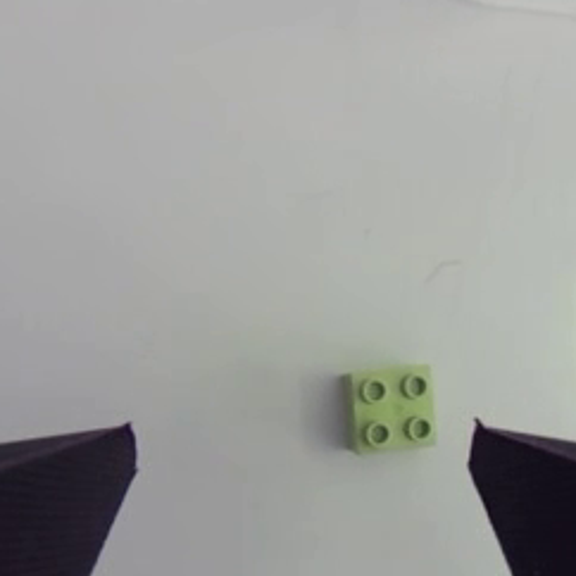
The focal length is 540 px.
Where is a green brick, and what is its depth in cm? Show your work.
Position in the image: (396, 389)
Opposite edges: (351, 413), (432, 404)
Size in pixels = sqrt((432 - 351)^2 + (413 - 404)^2) = 81 px
Actual size: about 3.1 cm
Depth = focal length * actual size / size in pixels = 540 * 3.1 / 81 = 20.7 cm
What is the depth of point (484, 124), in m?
0.241
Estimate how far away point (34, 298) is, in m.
0.211
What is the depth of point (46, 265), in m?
0.214
